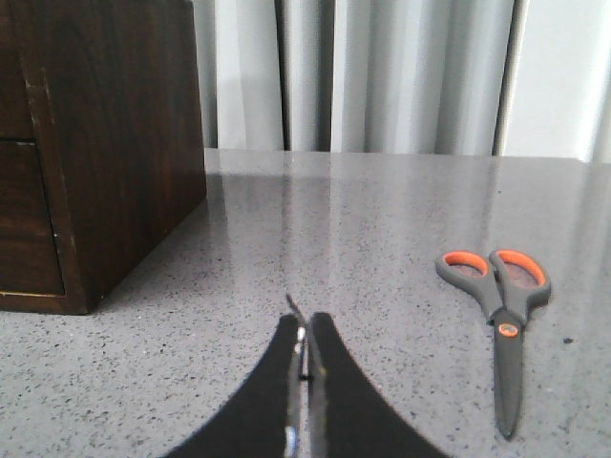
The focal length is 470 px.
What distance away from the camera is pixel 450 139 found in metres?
0.76

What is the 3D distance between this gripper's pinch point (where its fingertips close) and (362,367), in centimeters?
15.4

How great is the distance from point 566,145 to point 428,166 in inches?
8.91

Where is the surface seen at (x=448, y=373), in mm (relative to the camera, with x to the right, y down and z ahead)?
(76, 84, 256)

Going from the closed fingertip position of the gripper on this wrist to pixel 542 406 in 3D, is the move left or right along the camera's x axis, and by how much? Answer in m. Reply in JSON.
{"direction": "right", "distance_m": 0.115}

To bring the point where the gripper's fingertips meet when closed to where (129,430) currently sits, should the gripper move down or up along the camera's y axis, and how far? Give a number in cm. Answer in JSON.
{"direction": "down", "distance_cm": 6.6}

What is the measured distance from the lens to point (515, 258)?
1.229 feet

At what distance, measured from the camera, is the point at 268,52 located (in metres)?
0.71

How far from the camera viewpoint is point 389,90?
732 millimetres

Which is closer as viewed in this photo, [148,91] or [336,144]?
[148,91]

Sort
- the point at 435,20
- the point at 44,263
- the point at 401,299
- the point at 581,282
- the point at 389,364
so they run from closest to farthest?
1. the point at 389,364
2. the point at 44,263
3. the point at 401,299
4. the point at 581,282
5. the point at 435,20

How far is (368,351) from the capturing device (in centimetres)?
27.3

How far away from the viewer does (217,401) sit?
23.6 cm

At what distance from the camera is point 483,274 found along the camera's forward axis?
35.2cm

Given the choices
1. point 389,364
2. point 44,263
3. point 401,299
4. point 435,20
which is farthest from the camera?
point 435,20

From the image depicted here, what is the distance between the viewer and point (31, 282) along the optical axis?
0.986 feet

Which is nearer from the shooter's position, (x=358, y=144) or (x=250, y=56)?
(x=250, y=56)

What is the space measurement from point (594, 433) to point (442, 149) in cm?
59.9

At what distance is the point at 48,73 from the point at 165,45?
0.529ft

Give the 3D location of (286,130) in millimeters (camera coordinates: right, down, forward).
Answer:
(-37, -147, 772)

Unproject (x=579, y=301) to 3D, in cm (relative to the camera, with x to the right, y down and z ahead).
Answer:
(18.7, 5.7, 32.7)

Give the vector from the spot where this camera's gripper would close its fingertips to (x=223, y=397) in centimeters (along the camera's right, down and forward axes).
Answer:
(-4.4, 5.9, 12.1)

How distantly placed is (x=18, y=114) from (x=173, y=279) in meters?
0.15

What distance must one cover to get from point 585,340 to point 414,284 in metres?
0.11

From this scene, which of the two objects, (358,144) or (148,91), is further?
(358,144)

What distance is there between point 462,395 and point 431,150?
0.57 m

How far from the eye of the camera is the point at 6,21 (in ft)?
0.79
